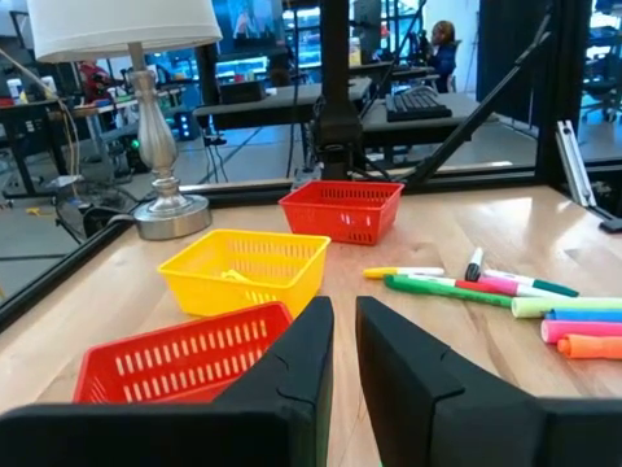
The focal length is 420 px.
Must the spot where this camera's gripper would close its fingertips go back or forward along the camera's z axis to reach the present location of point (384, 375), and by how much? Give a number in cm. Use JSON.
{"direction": "back", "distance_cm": 2.9}

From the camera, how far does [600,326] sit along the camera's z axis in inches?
13.60

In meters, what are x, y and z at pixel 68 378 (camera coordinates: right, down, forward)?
(-0.221, 0.132, 0.371)

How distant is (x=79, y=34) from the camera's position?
0.50 meters

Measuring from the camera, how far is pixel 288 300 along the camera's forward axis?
38.2 cm

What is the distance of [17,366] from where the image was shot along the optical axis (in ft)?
1.28

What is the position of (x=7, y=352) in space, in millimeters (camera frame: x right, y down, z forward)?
(-312, 122, 416)

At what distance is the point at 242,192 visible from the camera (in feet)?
2.76

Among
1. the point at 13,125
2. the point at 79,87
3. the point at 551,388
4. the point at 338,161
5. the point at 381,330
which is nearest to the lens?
the point at 381,330

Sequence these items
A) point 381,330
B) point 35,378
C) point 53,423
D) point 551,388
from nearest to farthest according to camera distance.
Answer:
point 53,423, point 381,330, point 551,388, point 35,378

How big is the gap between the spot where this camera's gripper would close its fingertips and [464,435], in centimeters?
6.1

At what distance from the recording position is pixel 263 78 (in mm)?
1275

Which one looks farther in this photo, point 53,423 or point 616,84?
point 616,84

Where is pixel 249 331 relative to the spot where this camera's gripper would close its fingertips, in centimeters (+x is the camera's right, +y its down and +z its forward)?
(-5.8, 6.0, 23.3)

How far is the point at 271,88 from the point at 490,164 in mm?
726

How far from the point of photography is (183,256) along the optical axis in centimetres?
46.2

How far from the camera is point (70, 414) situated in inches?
1.37

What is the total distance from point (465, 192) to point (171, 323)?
1.791ft

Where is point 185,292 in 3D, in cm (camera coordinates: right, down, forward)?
(-13.0, 6.1, 43.0)

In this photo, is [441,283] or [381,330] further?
[441,283]

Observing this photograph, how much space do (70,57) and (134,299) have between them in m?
0.33

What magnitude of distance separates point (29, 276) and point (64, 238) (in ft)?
2.20

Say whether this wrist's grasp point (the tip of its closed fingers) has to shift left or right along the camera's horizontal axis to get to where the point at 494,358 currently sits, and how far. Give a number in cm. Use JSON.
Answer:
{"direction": "right", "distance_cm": 14.4}

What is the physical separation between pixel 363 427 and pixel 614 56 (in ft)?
18.83

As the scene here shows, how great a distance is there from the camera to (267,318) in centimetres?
34.5

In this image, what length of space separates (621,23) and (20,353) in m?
5.72

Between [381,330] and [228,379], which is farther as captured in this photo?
[228,379]
